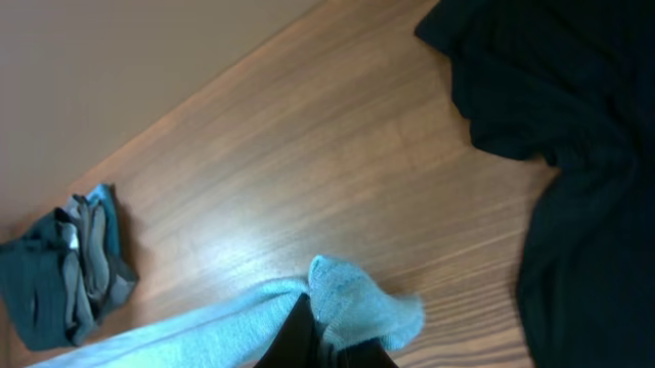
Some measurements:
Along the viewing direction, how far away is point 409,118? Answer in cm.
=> Roughly 50.7cm.
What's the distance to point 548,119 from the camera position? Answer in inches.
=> It's roughly 16.2in from the lens.
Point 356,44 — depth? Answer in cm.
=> The camera is 57.2cm from point 356,44.
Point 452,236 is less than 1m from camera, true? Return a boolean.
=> True
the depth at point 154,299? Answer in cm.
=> Point 154,299 sits about 65.9cm away.
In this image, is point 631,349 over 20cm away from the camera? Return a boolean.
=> True
